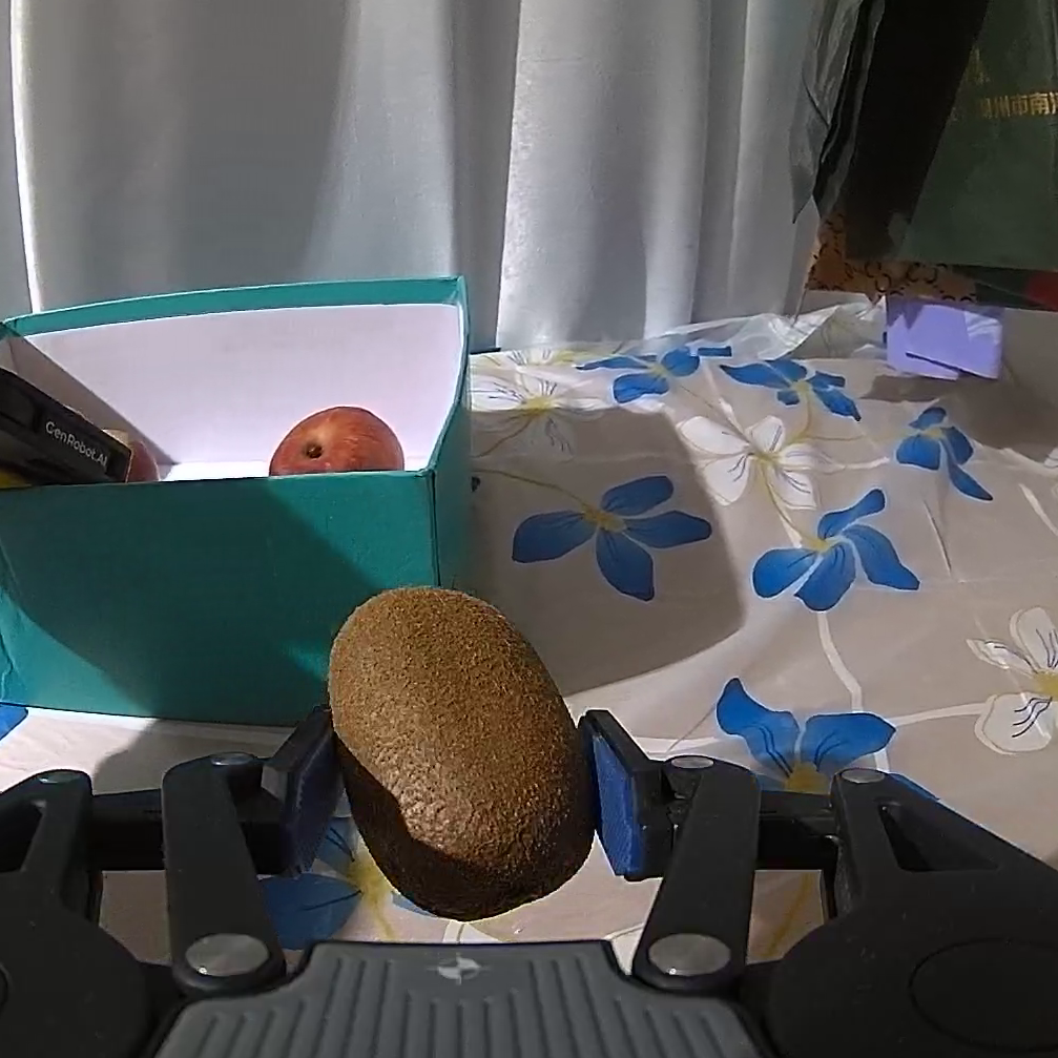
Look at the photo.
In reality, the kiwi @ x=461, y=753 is 37 mm wide.
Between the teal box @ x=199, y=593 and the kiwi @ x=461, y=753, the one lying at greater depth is the teal box.
